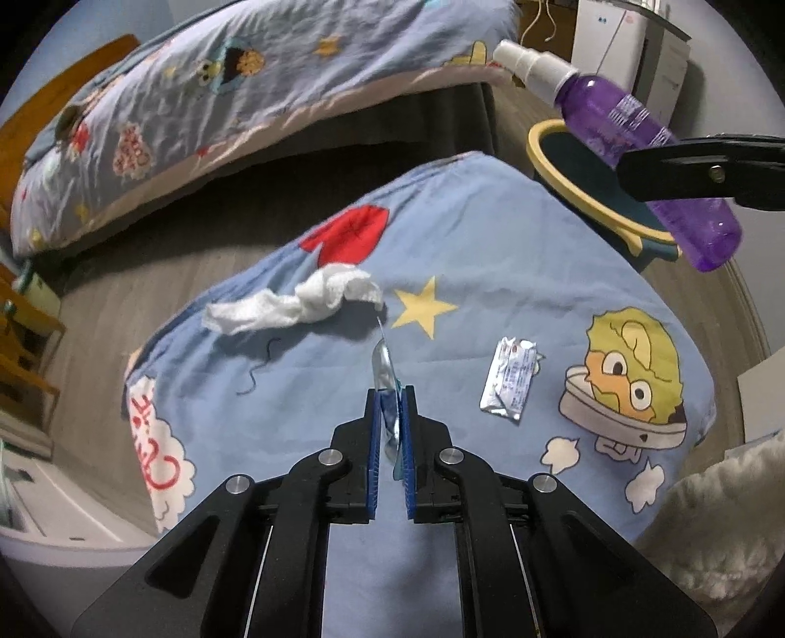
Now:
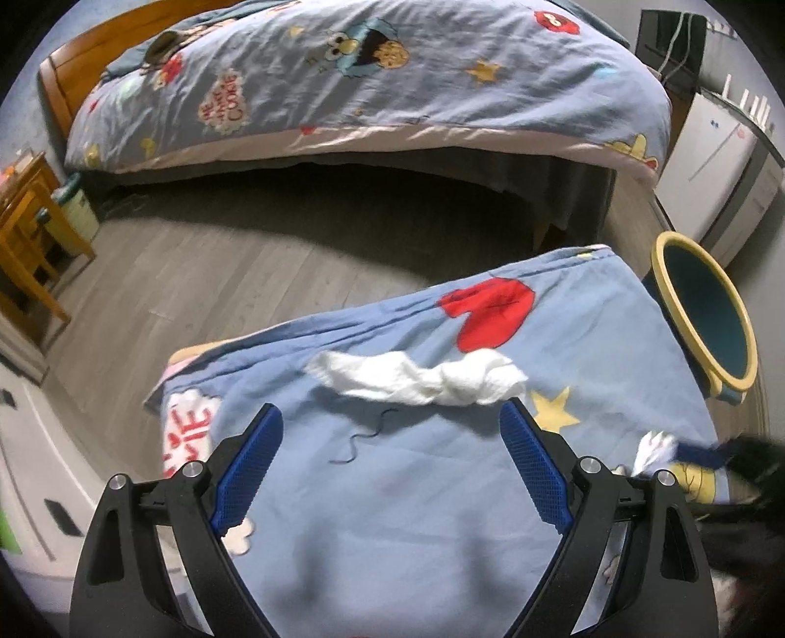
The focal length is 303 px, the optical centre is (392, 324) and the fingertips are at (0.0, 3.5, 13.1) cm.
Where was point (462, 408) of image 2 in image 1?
[328, 320]
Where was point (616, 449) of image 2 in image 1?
[511, 325]
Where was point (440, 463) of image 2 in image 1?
[319, 373]
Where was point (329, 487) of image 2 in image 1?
[239, 416]
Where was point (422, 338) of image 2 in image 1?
[289, 277]
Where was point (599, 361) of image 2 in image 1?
[470, 249]
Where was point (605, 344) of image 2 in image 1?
[475, 233]
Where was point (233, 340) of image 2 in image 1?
[161, 328]
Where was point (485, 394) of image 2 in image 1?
[332, 298]
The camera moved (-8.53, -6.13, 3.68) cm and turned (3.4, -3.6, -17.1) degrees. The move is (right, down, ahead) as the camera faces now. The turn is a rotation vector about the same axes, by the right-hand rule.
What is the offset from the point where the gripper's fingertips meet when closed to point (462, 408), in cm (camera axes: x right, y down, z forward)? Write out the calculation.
Same point in image 1: (328, 320)
Lens distortion: small
Without the rotation = (328, 320) rotated by (-3.4, 3.6, 17.1) degrees = (349, 322)
Shift in x = 349 - 462 = -113 px
Pixels from centre = 349 - 392 = -43 px
Depth = (focal length × move right - pixels from centre × move ahead) / shift = (303 × (-8.53) - (-43) × 3.68) / (-113) = (-2584.59 - (-158.24)) / (-113) = -2426.35 / (-113) = 21.5 cm
Right of the camera ≈ 5.2 cm
Down from the camera ≈ 6.2 cm
From the fingertips = (right, down, depth) - fingertips = (5.2, 6.2, 21.5) - (0.0, 3.5, 13.1) = (5.2, 2.7, 8.4) cm
Would closing now pinch that exact spot? no
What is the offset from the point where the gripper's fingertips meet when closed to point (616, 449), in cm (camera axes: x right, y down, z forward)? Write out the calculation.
Same point in image 1: (511, 325)
Lens distortion: too large to triangulate
Depth by eye ≈ 18.6 cm
Right of the camera ≈ 18.8 cm
Down from the camera ≈ 10.5 cm
From the fingertips = (right, down, depth) - fingertips = (18.8, 10.5, 18.6) - (0.0, 3.5, 13.1) = (18.8, 7.0, 5.5) cm
Would closing now pinch that exact spot? no
